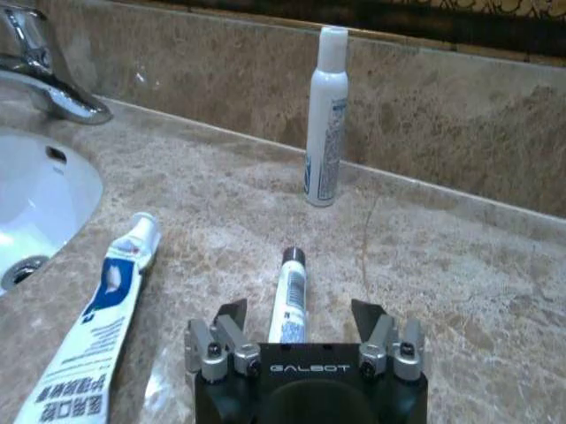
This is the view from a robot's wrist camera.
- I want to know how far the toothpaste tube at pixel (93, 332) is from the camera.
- 18.9 cm
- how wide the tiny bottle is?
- 3.7 cm
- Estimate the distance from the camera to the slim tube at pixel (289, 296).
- 21.9 cm
